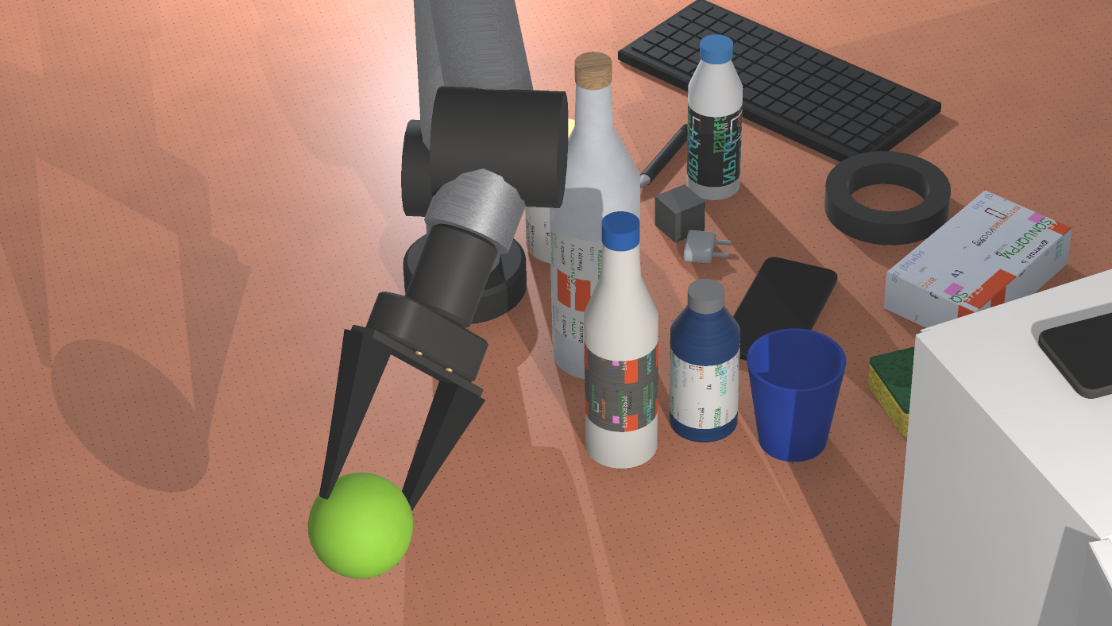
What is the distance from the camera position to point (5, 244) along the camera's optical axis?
2.506 metres

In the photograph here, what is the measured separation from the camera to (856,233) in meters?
2.484

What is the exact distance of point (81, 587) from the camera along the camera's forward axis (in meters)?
2.150

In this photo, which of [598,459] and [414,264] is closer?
[598,459]

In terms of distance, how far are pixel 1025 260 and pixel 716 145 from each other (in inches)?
12.10

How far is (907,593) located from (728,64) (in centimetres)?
64.8

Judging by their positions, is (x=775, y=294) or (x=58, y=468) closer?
(x=58, y=468)

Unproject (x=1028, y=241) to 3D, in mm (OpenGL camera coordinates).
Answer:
(419, 64, -2413)

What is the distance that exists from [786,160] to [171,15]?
0.676m

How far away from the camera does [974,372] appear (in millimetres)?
1828

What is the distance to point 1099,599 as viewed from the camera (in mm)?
1693

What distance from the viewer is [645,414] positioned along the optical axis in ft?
7.286

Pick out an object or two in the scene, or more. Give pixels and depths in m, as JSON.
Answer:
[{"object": "keyboard", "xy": [787, 83], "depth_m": 2.661}, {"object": "box", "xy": [977, 262], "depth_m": 2.390}]

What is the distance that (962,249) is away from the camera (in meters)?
2.405

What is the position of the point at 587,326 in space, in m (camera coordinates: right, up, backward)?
(0.025, -0.011, -2.178)

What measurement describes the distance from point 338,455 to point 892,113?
927mm

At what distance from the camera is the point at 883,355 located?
2307 mm
